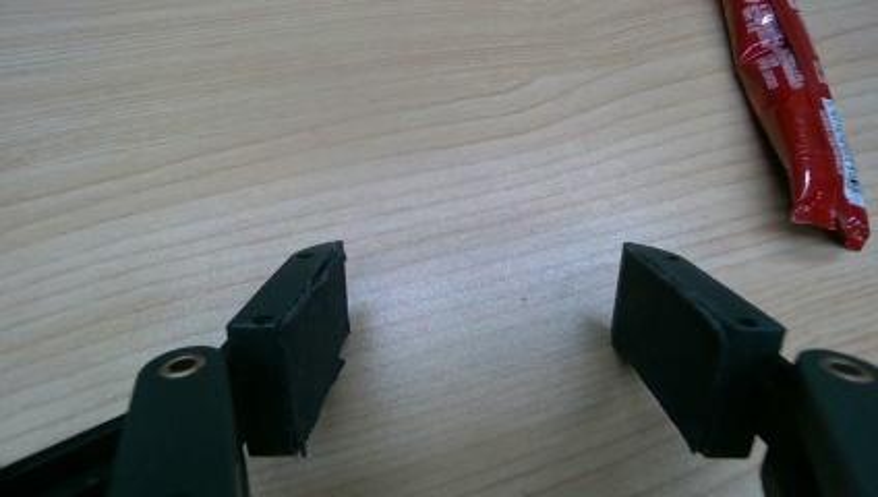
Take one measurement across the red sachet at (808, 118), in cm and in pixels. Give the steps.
Physical size ≈ 2.0 cm
Opposite edges: (768, 134), (835, 108)
Apparent size = √((835 - 768)² + (134 - 108)²) = 72 px
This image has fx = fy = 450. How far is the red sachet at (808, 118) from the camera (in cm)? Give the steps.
Depth = focal length · physical size / apparent size = 450 · 2.0 / 72 = 12.5 cm
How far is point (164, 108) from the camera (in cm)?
14.2
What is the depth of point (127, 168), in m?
0.129
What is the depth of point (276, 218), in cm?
12.1
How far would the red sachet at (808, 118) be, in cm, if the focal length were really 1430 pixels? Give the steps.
Depth = focal length · physical size / apparent size = 1430 · 2.0 / 72 = 39.7 cm
